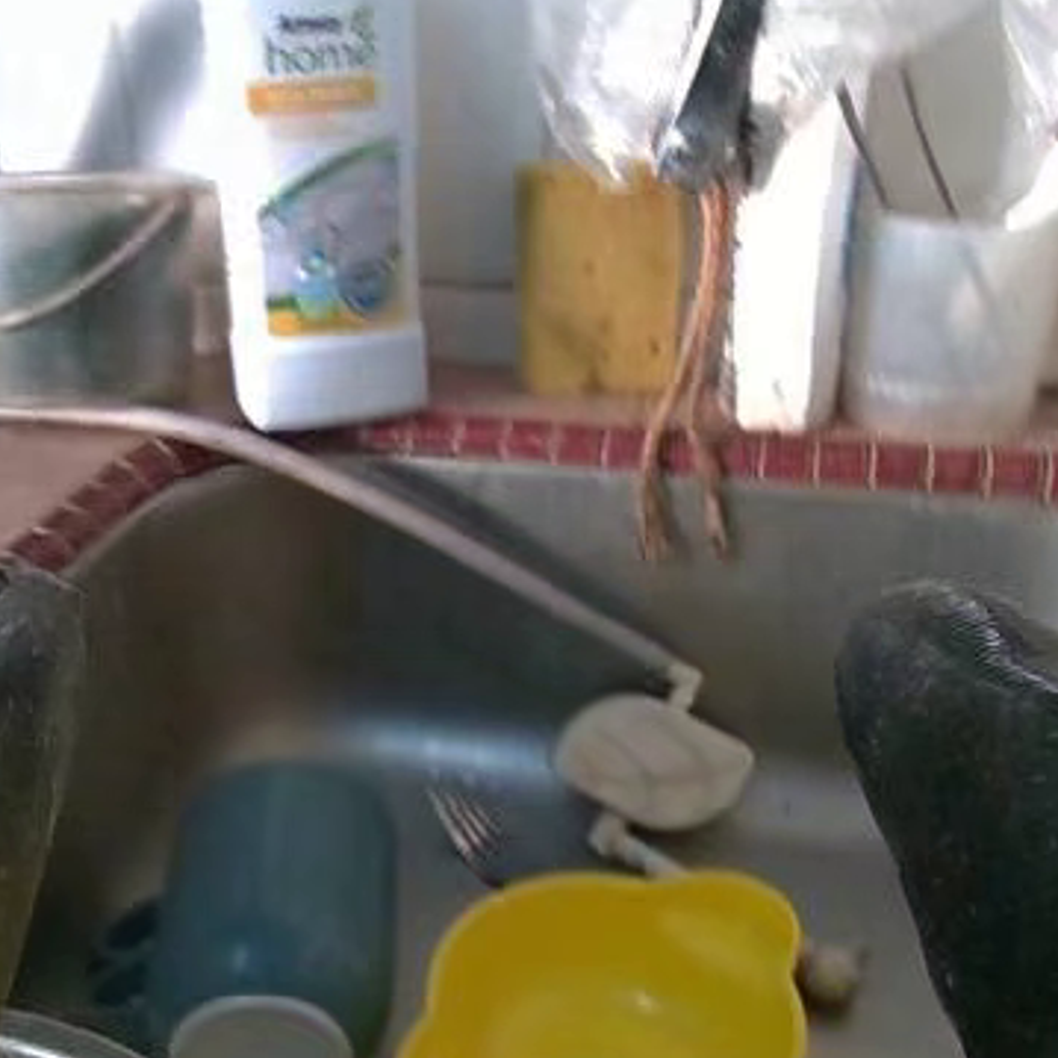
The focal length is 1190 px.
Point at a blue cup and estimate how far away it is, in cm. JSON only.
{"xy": [275, 926], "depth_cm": 36.9}
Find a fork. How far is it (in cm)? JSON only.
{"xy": [467, 820], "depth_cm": 49.3}
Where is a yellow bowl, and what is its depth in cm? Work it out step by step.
Pixel: (599, 1044)
Opposite edges: (399, 1052), (806, 1052)
Apparent size = 806 - 399 = 407 px
True size ≈ 11.3 cm
Distance from the camera = focal length · true size / apparent size = 1190 · 11.3 / 407 = 33.0 cm
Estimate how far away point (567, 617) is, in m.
0.479
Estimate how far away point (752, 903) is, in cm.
38.1
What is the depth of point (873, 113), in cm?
40.0
